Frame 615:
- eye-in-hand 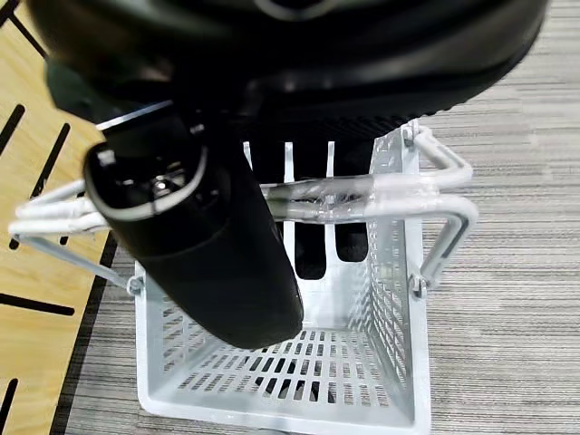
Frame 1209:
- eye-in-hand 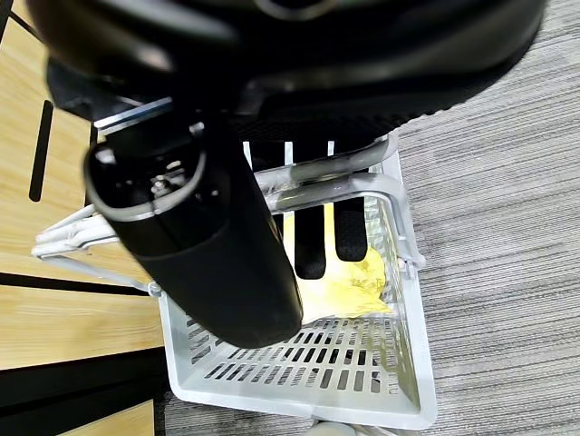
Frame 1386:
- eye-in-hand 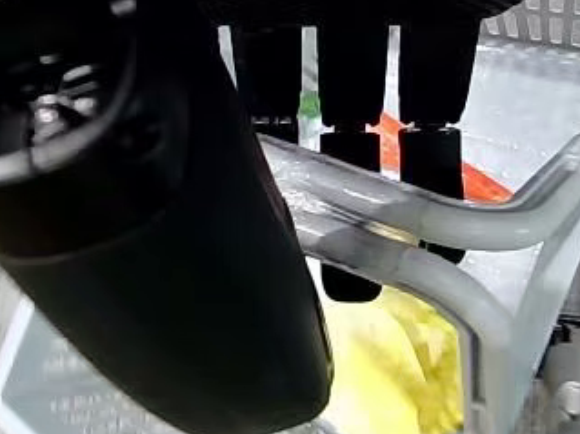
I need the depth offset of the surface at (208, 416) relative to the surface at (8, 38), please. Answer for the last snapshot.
0.028 meters
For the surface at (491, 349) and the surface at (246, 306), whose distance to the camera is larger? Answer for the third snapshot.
the surface at (491, 349)
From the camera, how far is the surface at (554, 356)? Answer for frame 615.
0.547 meters
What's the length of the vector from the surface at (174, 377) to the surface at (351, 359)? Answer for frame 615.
0.196 meters
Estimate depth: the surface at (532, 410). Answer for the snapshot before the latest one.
0.468 meters
